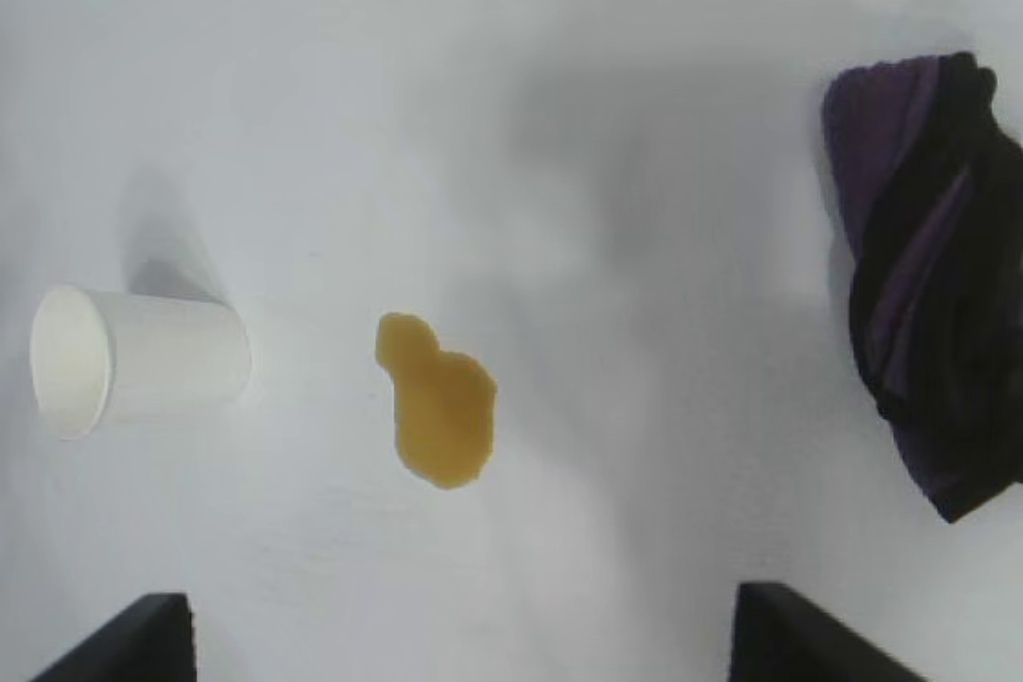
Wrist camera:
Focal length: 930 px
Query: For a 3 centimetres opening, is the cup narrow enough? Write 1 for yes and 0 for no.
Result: 0
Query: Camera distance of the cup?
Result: about 38.0 centimetres
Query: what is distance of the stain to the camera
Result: about 37.2 centimetres
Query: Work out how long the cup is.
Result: about 9.4 centimetres
